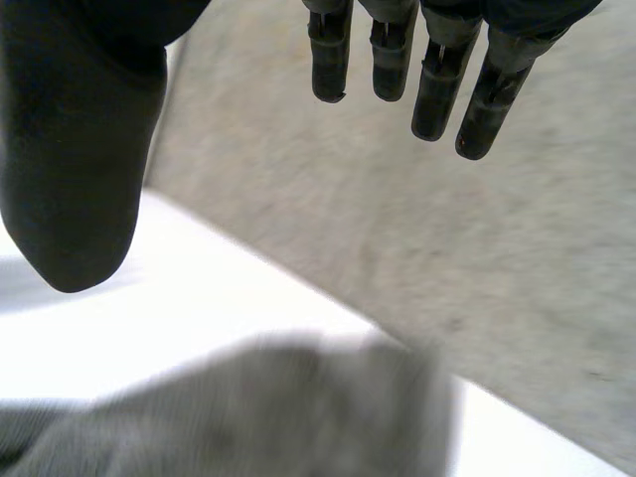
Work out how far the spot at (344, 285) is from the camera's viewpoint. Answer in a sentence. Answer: The spot at (344, 285) sits 73.7 centimeters from the camera.
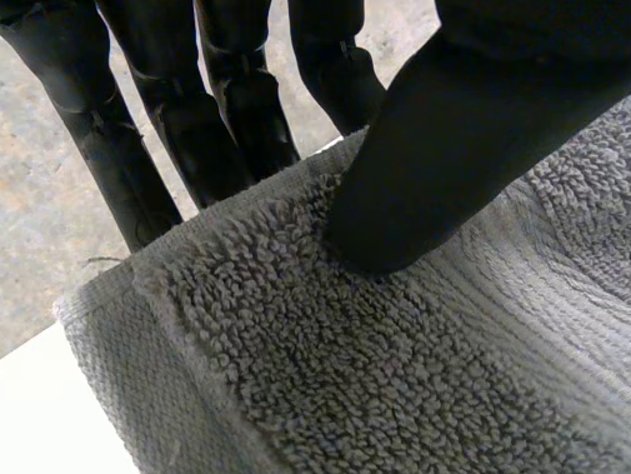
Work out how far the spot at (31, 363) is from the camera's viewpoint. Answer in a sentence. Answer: The spot at (31, 363) sits 51.1 centimeters from the camera.
